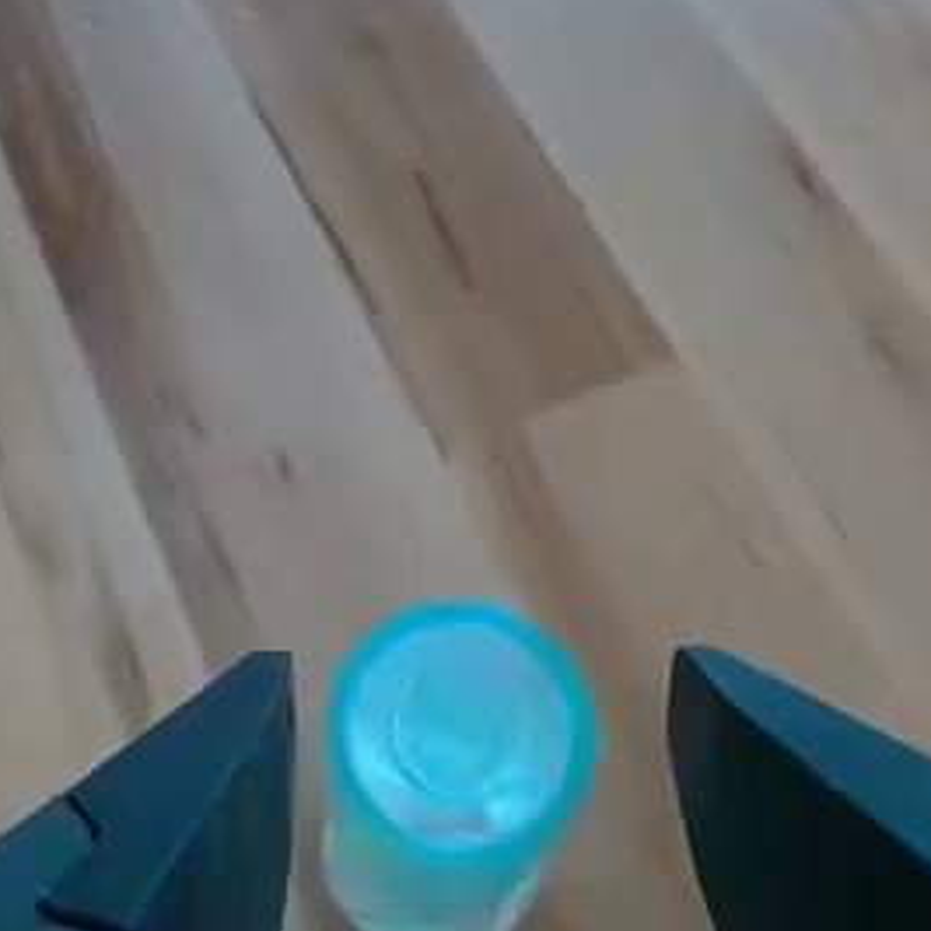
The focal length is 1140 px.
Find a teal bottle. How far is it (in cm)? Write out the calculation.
Position in the image: (456, 768)
Edge pixels: (323, 780), (593, 780)
Size in the image = 593 - 323 = 270 px
True size: about 2.2 cm
Distance = focal length * true size / size in the image = 1140 * 2.2 / 270 = 9.3 cm
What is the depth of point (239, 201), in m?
0.20
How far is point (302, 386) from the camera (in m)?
0.18
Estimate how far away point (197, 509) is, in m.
0.17
